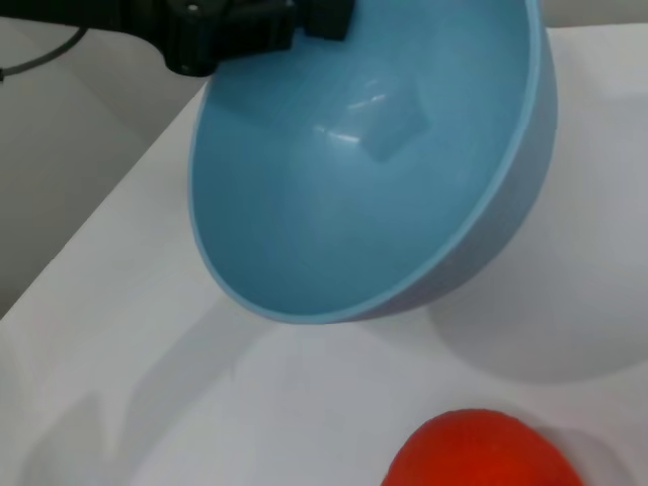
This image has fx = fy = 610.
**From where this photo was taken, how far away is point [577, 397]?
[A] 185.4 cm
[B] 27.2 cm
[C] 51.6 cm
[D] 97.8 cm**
B

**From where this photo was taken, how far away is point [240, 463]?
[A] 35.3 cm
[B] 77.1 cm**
A

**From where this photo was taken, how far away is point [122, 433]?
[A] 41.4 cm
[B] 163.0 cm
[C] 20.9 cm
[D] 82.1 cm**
A

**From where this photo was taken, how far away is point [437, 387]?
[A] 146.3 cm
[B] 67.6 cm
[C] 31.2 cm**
C

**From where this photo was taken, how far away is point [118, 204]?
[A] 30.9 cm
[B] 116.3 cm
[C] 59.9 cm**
C

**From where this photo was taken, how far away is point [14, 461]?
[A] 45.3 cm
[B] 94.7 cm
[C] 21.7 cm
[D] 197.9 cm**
A

